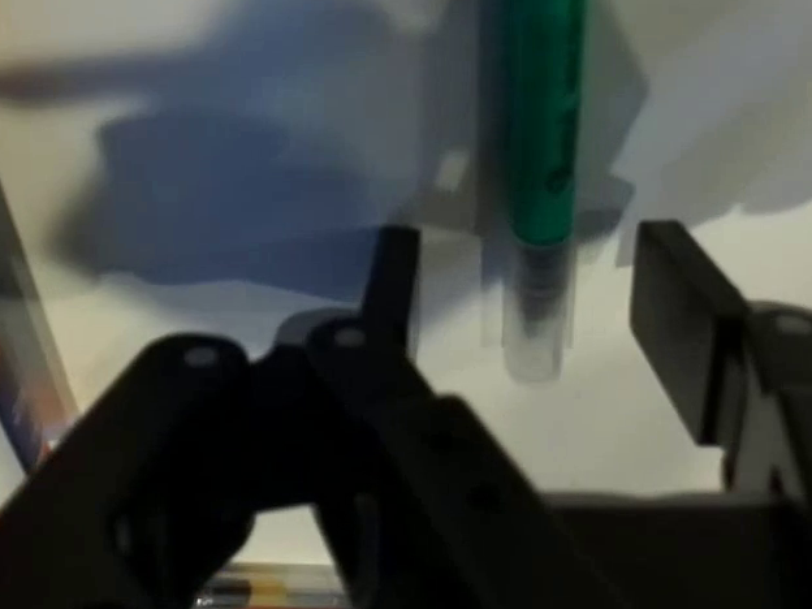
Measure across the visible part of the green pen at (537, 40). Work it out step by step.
True span ≈ 1.1 cm
Edge pixels: (505, 40), (581, 42)
Span in pixels = √((581 - 505)² + (42 - 40)²) = 76 px
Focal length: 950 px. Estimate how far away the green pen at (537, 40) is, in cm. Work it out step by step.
Distance from the camera = focal length · true span / span in pixels = 950 · 1.1 / 76 = 13.8 cm
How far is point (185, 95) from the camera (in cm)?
13.6
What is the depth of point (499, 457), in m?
0.094
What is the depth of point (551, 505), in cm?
9.4
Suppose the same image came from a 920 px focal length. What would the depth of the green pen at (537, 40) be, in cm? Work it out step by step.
Distance from the camera = focal length · true span / span in pixels = 920 · 1.1 / 76 = 13.3 cm
